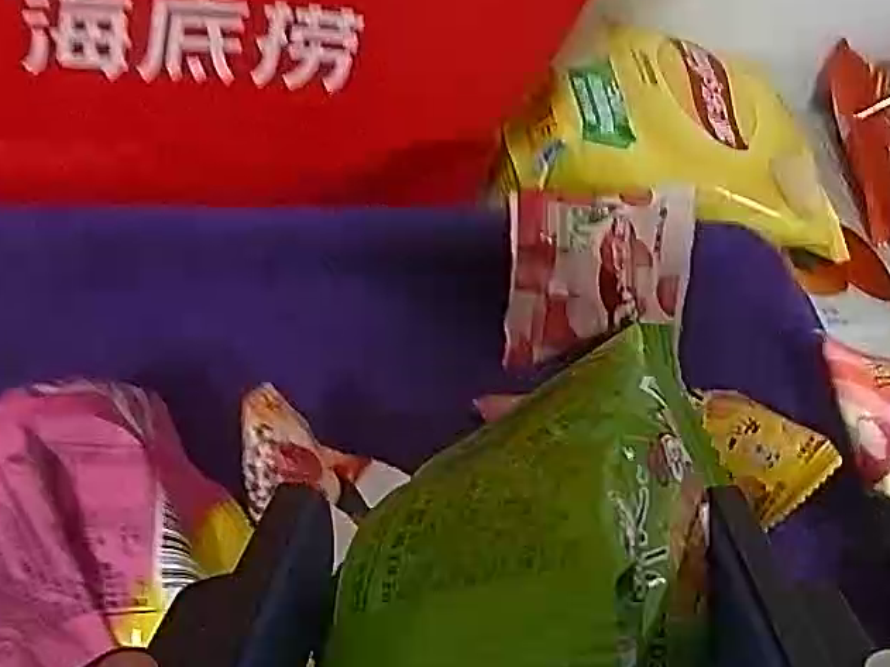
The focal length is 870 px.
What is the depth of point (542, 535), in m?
0.090
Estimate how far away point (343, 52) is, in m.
0.239
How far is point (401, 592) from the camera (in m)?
0.094
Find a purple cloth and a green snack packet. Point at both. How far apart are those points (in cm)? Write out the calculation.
Purple cloth: at (370, 313), depth ≈ 28.7 cm
Green snack packet: at (535, 568), depth ≈ 8.8 cm
Gap in the image plane ≈ 5.3 cm
Depth gap = 28.7 − 8.8 = 19.9 cm
Total distance = √(gap in the image plane² + depth gap²) = √(5.3² + 19.9²) = 20.6 cm
